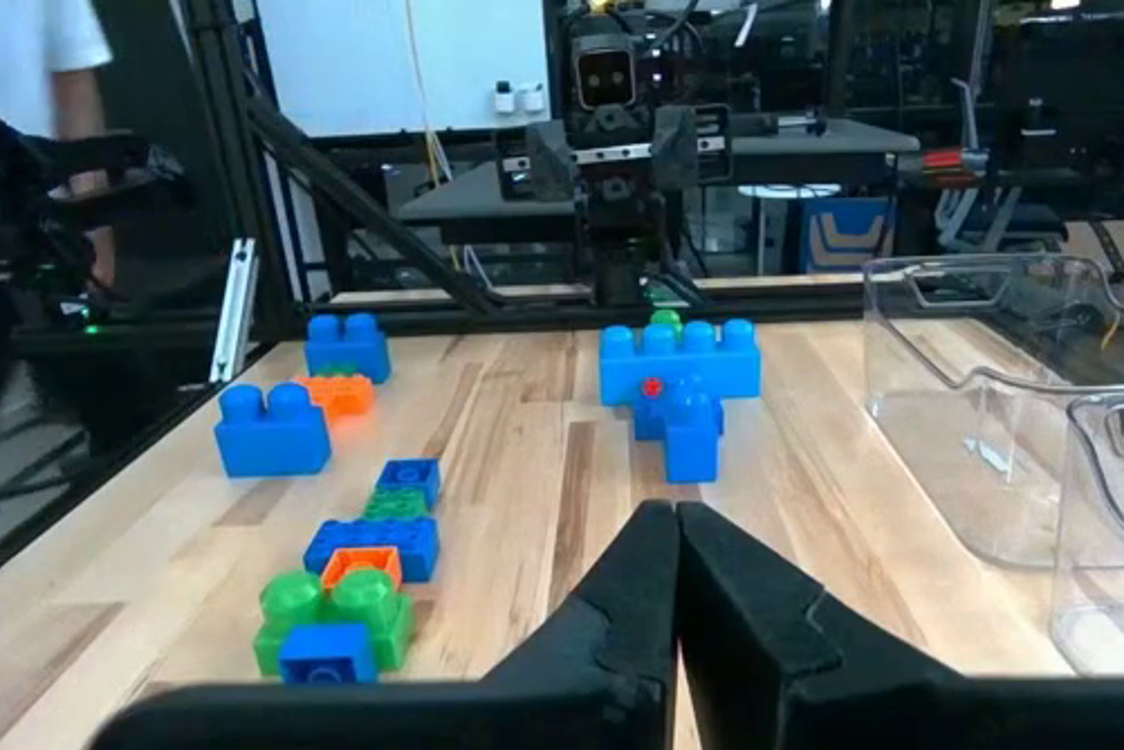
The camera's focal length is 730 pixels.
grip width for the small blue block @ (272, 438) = 7.1cm
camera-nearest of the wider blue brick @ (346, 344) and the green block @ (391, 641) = The green block
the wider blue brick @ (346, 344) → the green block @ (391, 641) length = 37.0cm
